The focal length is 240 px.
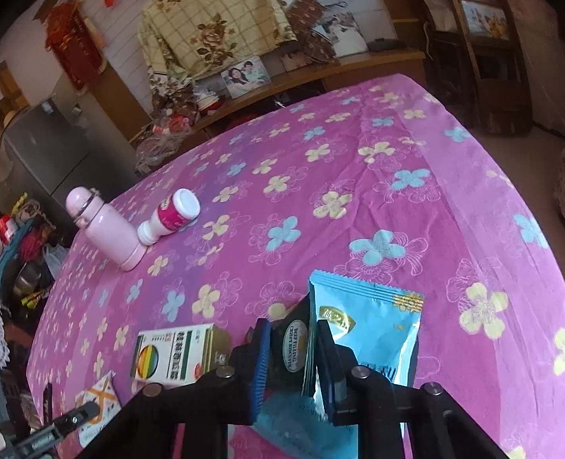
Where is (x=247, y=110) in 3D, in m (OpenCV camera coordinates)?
(-0.205, -0.704, 1.295)

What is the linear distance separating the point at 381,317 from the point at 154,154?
1574 millimetres

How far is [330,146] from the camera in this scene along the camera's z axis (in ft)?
1.058

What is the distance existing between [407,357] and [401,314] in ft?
0.085

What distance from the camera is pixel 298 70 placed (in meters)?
1.198

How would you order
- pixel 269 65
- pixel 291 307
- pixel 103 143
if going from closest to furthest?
pixel 291 307
pixel 269 65
pixel 103 143

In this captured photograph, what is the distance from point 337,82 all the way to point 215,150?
2.798 feet

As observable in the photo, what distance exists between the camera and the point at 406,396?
5.9 cm

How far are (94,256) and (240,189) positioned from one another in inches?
21.03

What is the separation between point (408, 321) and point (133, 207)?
2.331 ft

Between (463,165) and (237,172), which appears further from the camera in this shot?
(237,172)

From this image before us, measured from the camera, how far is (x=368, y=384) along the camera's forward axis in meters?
0.063

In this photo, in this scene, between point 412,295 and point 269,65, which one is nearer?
point 412,295

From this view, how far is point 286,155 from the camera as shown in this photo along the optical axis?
358mm

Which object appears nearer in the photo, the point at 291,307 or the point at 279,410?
the point at 279,410

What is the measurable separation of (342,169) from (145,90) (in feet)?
5.926

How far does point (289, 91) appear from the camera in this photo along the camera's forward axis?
1213mm

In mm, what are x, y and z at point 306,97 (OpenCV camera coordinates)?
(128, -745, 1217)

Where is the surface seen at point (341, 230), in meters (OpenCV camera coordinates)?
(0.052, 0.001, 0.211)

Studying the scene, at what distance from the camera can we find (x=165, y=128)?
1.314 m

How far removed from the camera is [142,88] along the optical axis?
134.4cm

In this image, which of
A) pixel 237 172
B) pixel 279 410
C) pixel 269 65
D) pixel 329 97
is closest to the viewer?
pixel 279 410

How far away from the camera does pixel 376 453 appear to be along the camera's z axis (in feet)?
0.116
